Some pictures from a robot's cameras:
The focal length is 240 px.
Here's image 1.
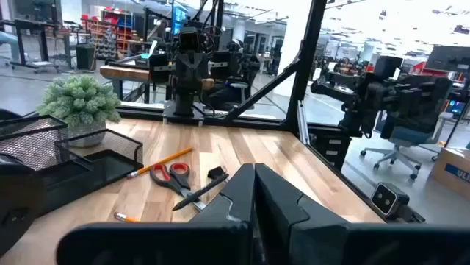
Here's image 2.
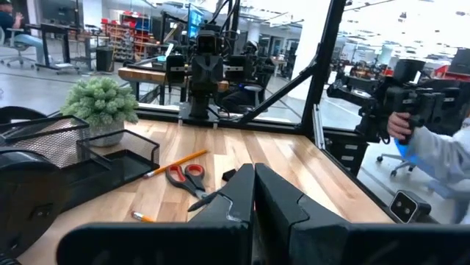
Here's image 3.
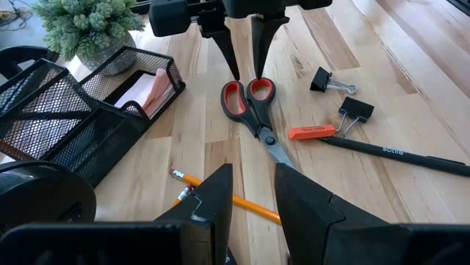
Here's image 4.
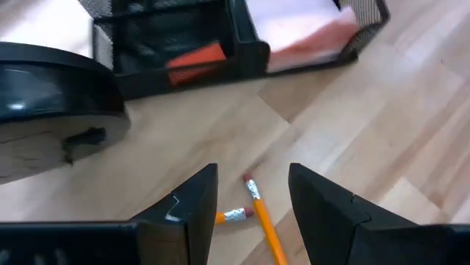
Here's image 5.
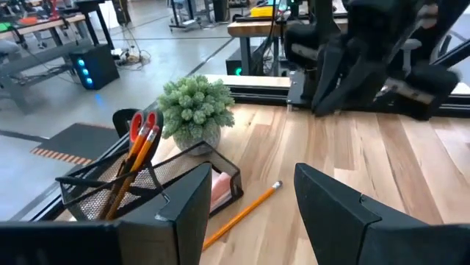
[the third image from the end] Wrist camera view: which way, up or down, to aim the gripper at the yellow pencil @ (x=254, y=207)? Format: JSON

{"result": "down"}

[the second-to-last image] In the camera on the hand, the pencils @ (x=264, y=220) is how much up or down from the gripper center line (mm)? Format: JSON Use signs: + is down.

{"down_mm": 61}

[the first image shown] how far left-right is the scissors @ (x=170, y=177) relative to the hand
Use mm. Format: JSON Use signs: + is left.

{"left_mm": 132}

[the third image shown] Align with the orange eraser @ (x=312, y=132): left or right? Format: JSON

{"result": "right"}

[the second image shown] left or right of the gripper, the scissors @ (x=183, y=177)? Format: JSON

{"result": "left"}

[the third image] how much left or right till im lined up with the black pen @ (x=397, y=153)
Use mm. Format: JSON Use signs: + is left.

{"left_mm": -152}

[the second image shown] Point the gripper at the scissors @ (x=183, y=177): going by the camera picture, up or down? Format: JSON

{"result": "down"}

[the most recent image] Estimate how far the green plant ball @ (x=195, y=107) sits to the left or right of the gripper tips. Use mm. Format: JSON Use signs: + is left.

{"left_mm": 81}

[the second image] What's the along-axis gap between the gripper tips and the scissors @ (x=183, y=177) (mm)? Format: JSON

{"result_mm": 294}

